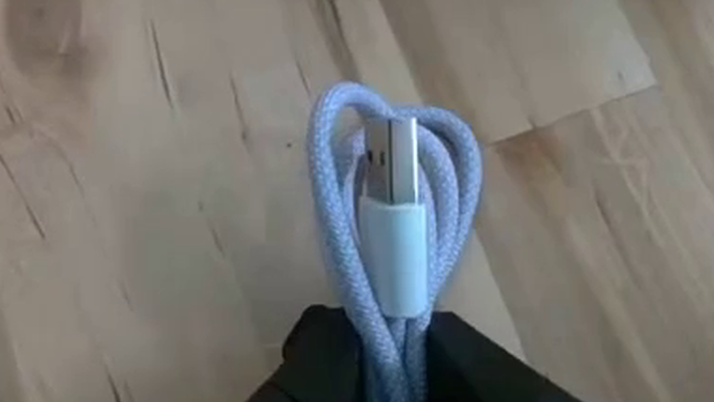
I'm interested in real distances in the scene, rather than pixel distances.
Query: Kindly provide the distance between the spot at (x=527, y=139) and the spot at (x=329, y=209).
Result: Around 4.3 cm
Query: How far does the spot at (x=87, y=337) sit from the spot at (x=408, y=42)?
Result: Around 8.2 cm
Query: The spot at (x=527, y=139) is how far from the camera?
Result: Around 11.5 cm
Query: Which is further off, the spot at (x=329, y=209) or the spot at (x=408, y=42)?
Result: The spot at (x=408, y=42)
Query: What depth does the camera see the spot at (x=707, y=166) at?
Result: Around 11.3 cm
